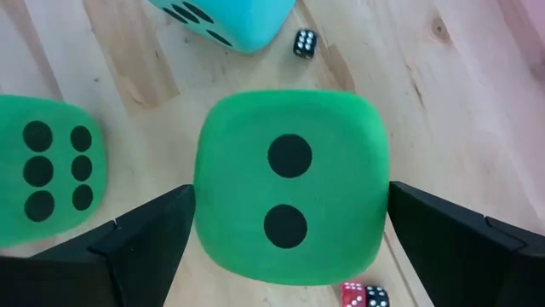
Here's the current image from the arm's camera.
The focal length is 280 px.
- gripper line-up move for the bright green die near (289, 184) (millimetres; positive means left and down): 4, -7
